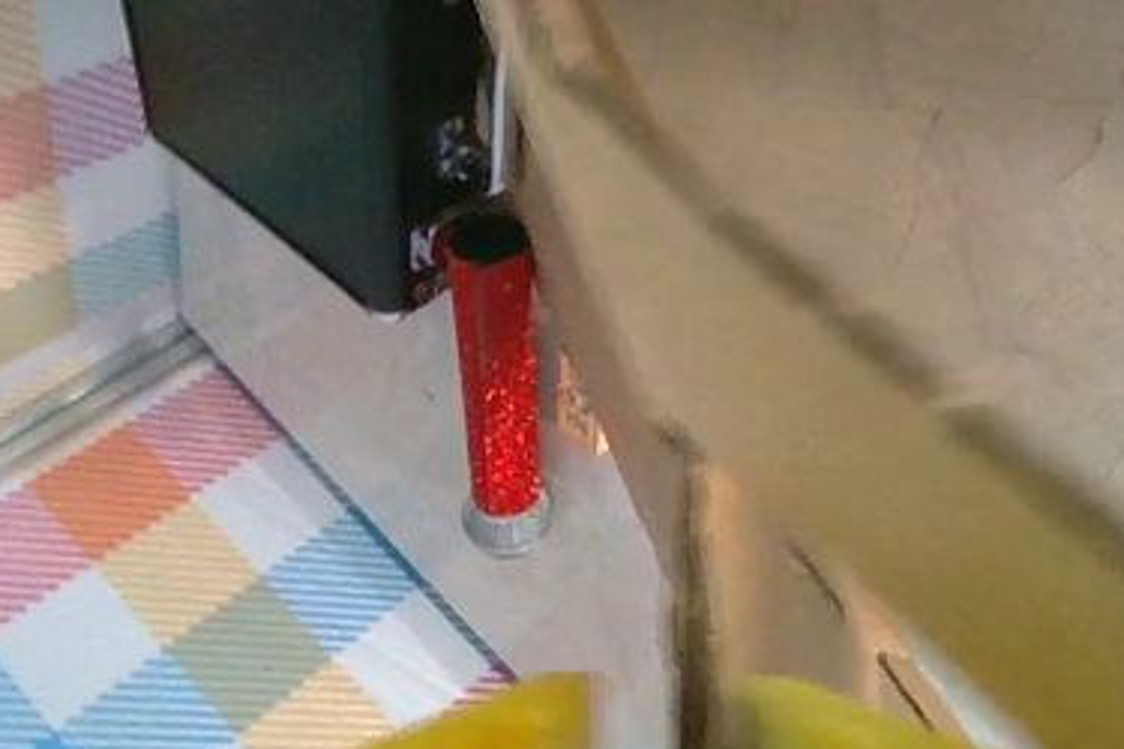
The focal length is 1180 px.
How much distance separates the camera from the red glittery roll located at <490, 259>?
537 mm.
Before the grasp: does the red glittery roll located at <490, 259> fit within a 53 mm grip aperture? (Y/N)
Y.
